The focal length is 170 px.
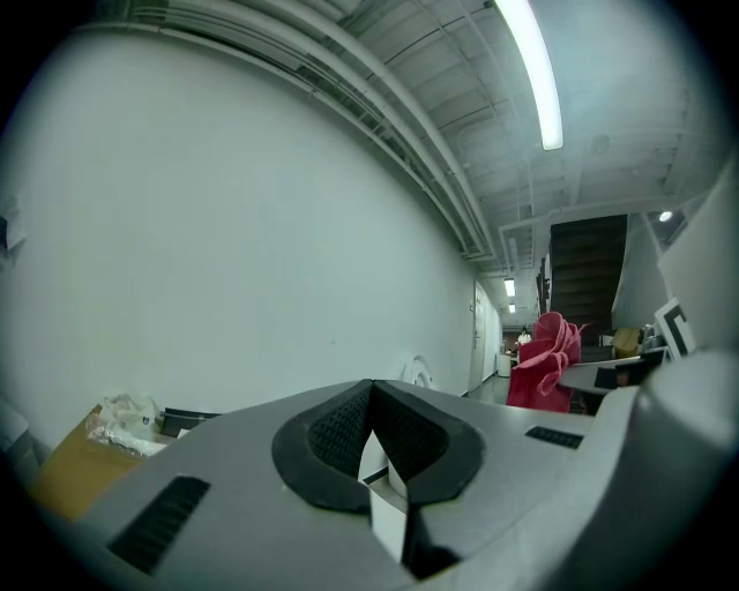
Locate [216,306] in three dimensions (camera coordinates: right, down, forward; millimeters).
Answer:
(-561, 46, 517)

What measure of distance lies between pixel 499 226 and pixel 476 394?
269.9 cm

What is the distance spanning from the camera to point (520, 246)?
225.5 centimetres

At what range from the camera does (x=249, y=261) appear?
0.61 metres

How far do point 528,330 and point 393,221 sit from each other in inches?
168.43

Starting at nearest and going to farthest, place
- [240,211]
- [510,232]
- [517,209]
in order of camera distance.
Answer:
[240,211]
[517,209]
[510,232]

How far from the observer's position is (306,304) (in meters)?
0.78

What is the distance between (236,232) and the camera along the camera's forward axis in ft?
1.89

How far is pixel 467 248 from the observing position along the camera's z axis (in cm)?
228.8

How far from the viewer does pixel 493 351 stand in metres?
3.40

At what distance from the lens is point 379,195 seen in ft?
3.98

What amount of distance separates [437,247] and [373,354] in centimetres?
138.3

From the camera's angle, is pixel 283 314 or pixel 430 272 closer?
pixel 283 314

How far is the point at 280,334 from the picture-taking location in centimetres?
67.9

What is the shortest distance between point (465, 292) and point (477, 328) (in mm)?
825

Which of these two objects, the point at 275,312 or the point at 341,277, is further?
the point at 341,277

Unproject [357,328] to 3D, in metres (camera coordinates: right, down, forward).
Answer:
(-0.072, 0.195, 0.972)

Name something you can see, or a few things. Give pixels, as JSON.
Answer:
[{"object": "pink cloth", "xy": [545, 364]}]
